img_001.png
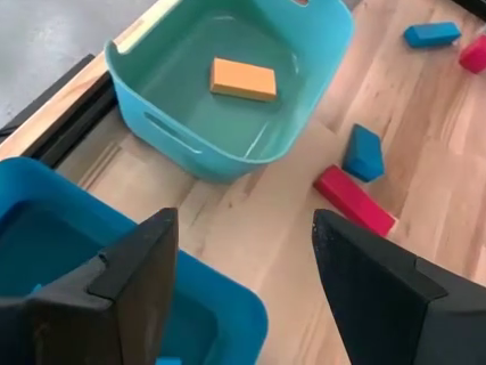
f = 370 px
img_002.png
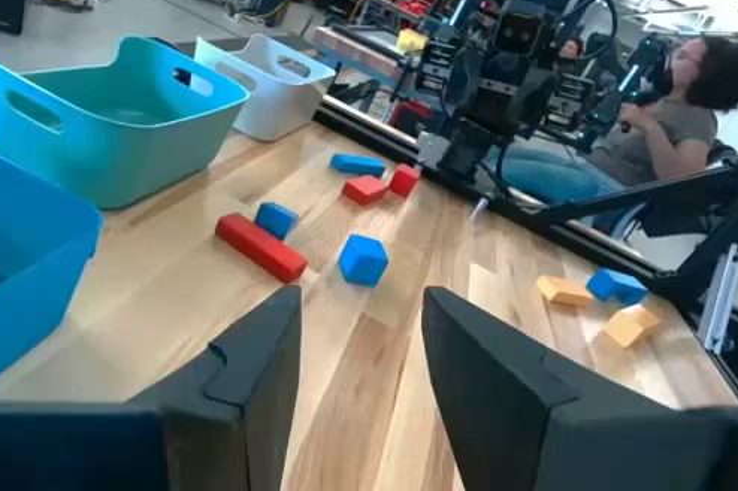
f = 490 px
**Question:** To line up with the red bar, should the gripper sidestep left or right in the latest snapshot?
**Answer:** Left.

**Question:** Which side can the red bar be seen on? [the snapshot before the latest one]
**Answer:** Right.

